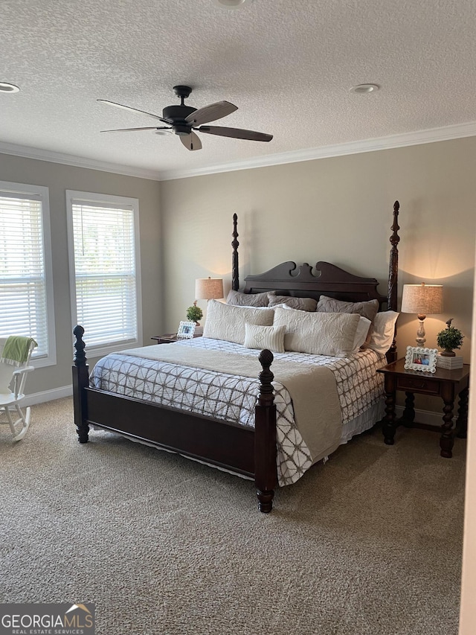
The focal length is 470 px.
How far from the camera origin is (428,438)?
4016 millimetres

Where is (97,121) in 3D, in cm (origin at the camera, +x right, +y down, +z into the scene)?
(-113, -157, 382)

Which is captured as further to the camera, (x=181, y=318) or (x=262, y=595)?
(x=181, y=318)

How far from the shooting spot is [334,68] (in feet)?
9.08

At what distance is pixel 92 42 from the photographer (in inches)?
96.1

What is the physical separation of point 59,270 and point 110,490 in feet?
9.13

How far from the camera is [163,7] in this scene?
2.12m

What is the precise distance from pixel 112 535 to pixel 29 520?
1.83ft

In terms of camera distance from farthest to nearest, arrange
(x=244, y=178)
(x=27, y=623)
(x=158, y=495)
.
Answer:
1. (x=244, y=178)
2. (x=158, y=495)
3. (x=27, y=623)

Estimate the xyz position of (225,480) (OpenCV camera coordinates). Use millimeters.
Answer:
(-85, 1128, 3285)

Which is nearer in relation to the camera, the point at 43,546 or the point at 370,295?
the point at 43,546

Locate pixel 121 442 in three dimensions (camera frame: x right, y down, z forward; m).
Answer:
(-0.98, 1.05, 3.98)

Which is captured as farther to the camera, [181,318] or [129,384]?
[181,318]

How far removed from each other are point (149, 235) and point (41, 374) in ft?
7.24

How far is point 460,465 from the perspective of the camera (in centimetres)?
347

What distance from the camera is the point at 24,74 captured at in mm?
2834

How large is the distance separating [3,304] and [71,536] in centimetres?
282

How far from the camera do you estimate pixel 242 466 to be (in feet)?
9.92

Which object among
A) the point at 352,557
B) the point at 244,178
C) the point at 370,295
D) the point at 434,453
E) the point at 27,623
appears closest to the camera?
the point at 27,623

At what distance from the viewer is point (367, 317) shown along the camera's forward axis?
424cm

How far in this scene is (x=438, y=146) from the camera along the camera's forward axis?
4.10 meters

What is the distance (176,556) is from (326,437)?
4.33ft

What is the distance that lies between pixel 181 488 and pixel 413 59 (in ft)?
9.72
